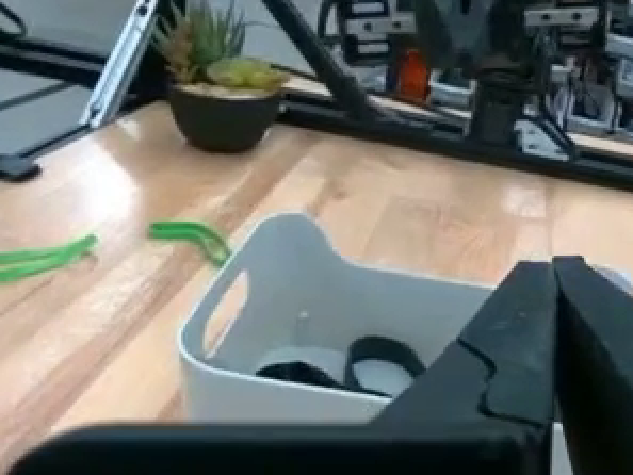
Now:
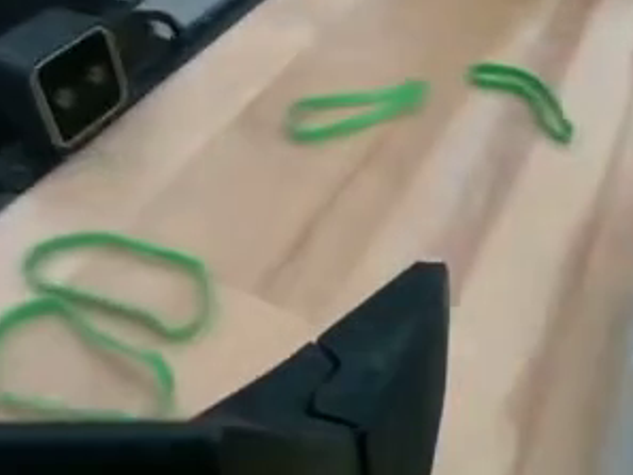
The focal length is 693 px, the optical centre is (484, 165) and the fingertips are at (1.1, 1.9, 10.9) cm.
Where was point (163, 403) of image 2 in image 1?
out of view
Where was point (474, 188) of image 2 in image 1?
[130, 305]
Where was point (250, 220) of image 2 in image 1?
out of view
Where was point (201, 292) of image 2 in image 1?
out of view
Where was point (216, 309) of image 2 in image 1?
out of view
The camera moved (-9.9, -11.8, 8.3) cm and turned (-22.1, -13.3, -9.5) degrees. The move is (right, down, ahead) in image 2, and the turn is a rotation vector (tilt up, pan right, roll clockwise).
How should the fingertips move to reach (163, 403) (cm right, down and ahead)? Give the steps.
Same point in image 1: out of view, so can't triangulate
Depth ~ 24.4 cm
Right of the camera ~ -11.4 cm
Down from the camera ~ 8.5 cm
From the fingertips = (right, down, depth) - fingertips = (-11.4, 8.5, 24.4) - (1.1, 1.9, 10.9) = (-12.5, 6.6, 13.5) cm
Would closing now pinch that exact spot? no
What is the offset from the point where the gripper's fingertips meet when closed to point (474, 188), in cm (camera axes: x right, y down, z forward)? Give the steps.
Same point in image 1: (130, 305)
Lens distortion: small
Corrected for the turn = (130, 305) rotated by (22.1, 13.3, 9.5) degrees = (317, -10)
Parallax in y = -10 - 188 = -198 px
Pixels from centre = -10 - 165 = -175 px
Depth = (focal length * move down - pixels from centre * move ahead) / parallax = (693 * (-11.8) - (-175) * 8.3) / (-198) = (-8177.4 - (-1452.5)) / (-198) = -6724.9 / (-198) = 34.0 cm
Right of the camera = (x - centre x) * depth / focal length = (474 - 484) * 34.0 / 693 = -0.5 cm
Down from the camera = (y - centre y) * depth / focal length = (188 - 165) * 34.0 / 693 = 1.1 cm
From the fingertips = (right, down, depth) - fingertips = (-0.5, 1.1, 34.0) - (1.1, 1.9, 10.9) = (-1.6, -0.8, 23.1) cm
Would closing now pinch that exact spot? no
